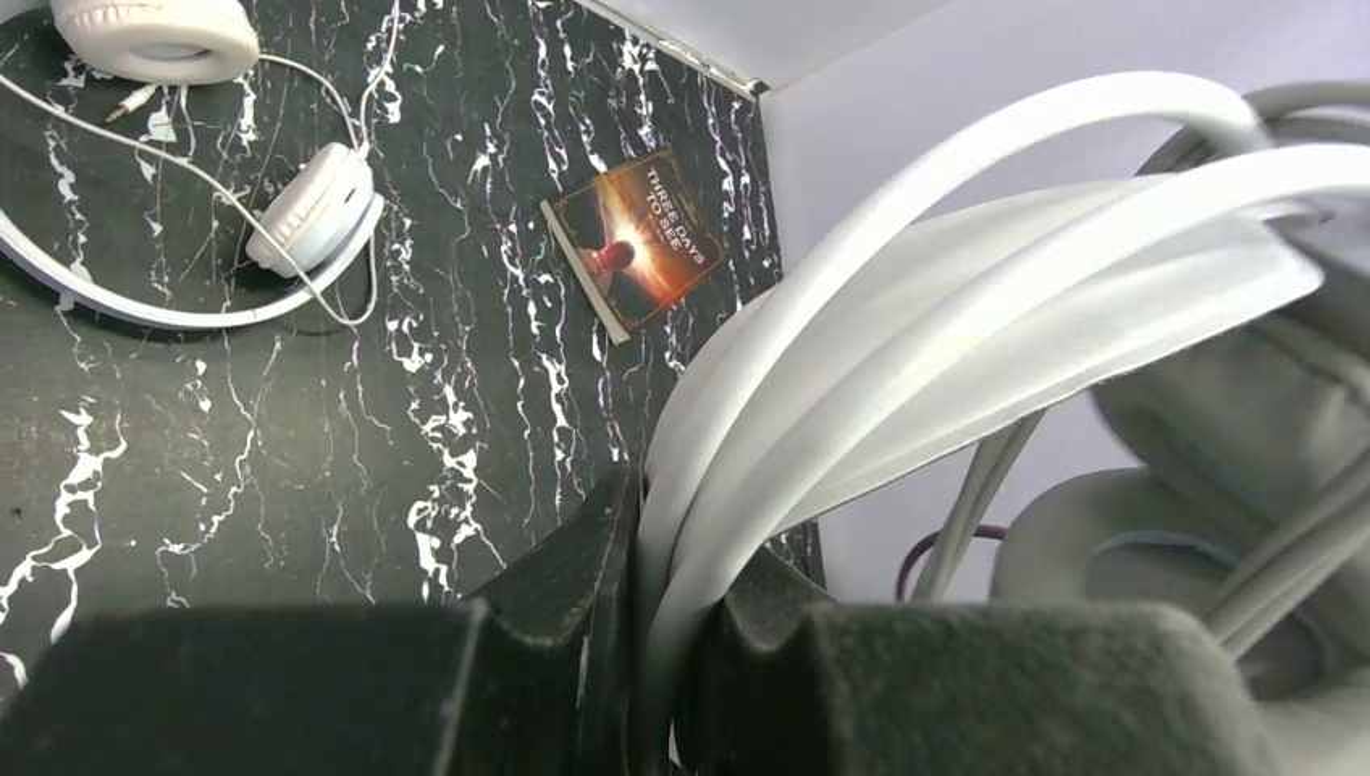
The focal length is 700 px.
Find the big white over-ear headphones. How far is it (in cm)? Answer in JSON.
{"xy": [154, 41], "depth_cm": 36.3}
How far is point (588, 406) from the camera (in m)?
0.623
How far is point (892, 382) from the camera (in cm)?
7.7
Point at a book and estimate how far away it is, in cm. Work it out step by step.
Pixel: (640, 243)
Edge pixels: (601, 173), (675, 304)
Size in pixels = sqrt((675 - 601)**2 + (304 - 173)**2) = 150 px
Actual size ~ 14.7 cm
Distance = focal length * actual size / size in pixels = 700 * 14.7 / 150 = 68.6 cm
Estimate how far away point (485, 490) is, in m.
0.529
